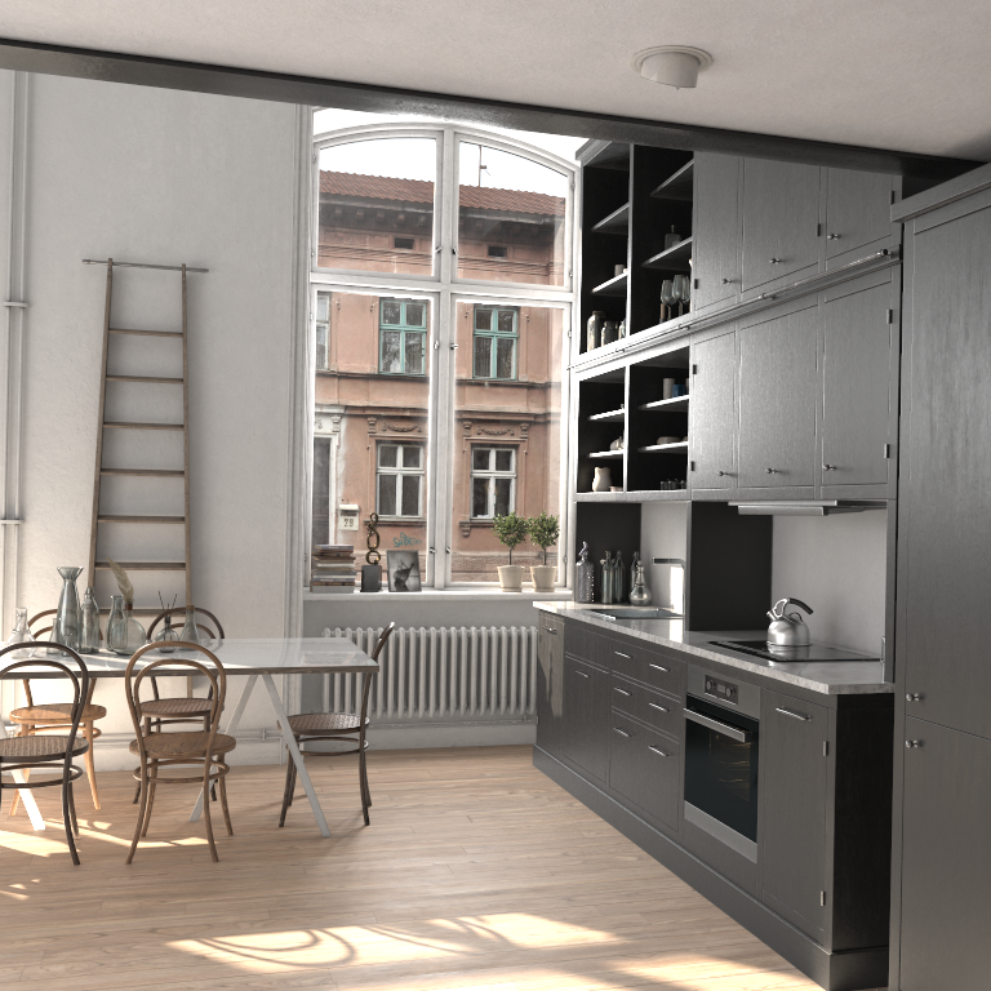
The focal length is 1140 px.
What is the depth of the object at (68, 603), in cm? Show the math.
Edges: (72, 566), (65, 645)
Real span ≈ 36.9 cm
Apparent span = √((72 - 65)² + (645 - 566)²) = 79 px
Depth = focal length × real span / apparent span = 1140 × 36.9 / 79 = 532.5 cm
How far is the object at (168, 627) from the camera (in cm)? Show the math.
Edges: (158, 590), (158, 641)
Real span ≈ 24.1 cm
Apparent span = 641 - 590 = 51 px
Depth = focal length × real span / apparent span = 1140 × 24.1 / 51 = 538.7 cm
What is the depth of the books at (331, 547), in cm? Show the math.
Edges: (313, 548), (353, 548)
Real span ≈ 24.7 cm
Apparent span = 353 - 313 = 40 px
Depth = focal length × real span / apparent span = 1140 × 24.7 / 40 = 704.0 cm
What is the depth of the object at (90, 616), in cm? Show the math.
Edges: (91, 586), (88, 653)
Real span ≈ 30.7 cm
Apparent span = √((91 - 88)² + (653 - 586)²) = 67 px
Depth = focal length × real span / apparent span = 1140 × 30.7 / 67 = 522.4 cm
